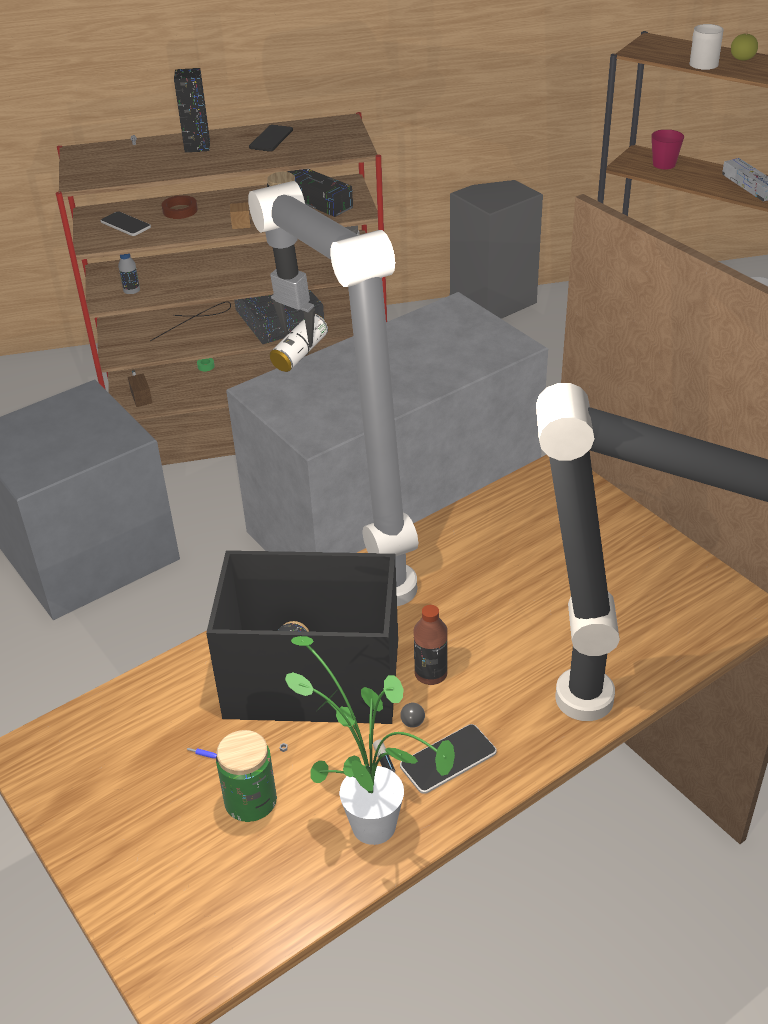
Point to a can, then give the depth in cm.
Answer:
(297, 344), 236.0 cm

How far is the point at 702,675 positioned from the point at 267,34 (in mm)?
2646

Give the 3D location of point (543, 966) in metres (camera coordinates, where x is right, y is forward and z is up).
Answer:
(0.336, 2.537, -0.957)

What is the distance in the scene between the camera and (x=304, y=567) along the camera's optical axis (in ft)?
7.00

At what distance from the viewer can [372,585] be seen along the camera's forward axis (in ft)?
7.06

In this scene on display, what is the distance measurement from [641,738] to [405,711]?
1031 mm

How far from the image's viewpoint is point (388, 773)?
6.273 feet

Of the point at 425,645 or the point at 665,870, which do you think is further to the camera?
the point at 665,870

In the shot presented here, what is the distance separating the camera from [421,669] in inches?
84.58

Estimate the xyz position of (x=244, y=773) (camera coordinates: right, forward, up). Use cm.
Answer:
(-21.7, 187.6, -40.7)

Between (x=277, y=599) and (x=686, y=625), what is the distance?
0.77 meters

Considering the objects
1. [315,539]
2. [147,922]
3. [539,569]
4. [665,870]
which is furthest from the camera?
[315,539]

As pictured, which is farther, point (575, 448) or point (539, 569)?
point (539, 569)

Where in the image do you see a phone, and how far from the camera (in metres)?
(465, 759), 2.030 metres

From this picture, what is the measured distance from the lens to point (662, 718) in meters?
2.79

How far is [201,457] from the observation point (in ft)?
12.73

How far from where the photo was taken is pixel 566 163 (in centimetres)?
433.7

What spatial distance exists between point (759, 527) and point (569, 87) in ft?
7.92

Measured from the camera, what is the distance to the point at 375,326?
1.98 m
